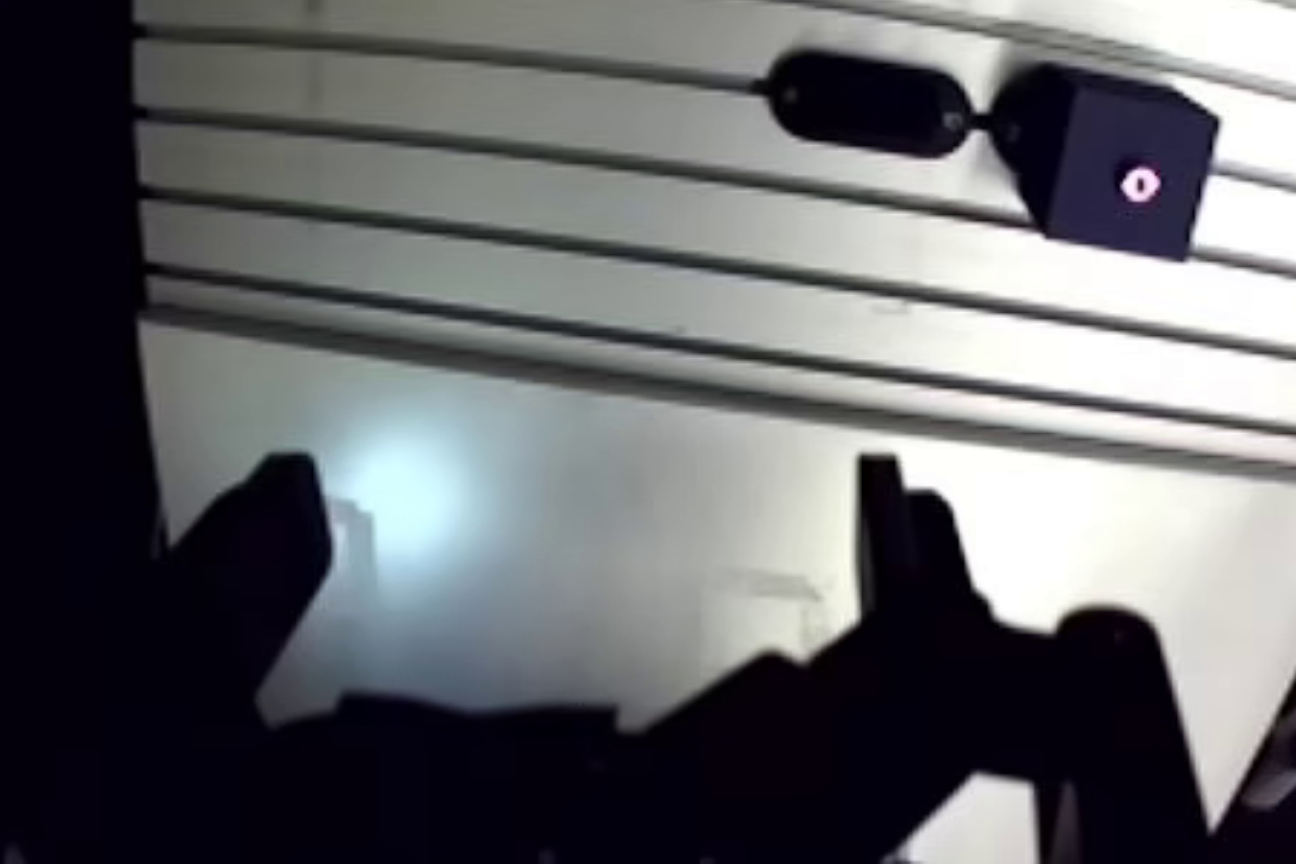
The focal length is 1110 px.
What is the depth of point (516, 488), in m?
0.65
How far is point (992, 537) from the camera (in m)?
0.65
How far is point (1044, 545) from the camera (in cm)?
64.8
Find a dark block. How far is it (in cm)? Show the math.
Position in the image: (1104, 139)
Edges: (1082, 243), (1113, 79)
Span in the image = sqrt((1113 - 1082)^2 + (243 - 79)^2) = 167 px
Actual span ≈ 8.0 cm
Distance = focal length * actual span / span in the image = 1110 * 8.0 / 167 = 53.2 cm
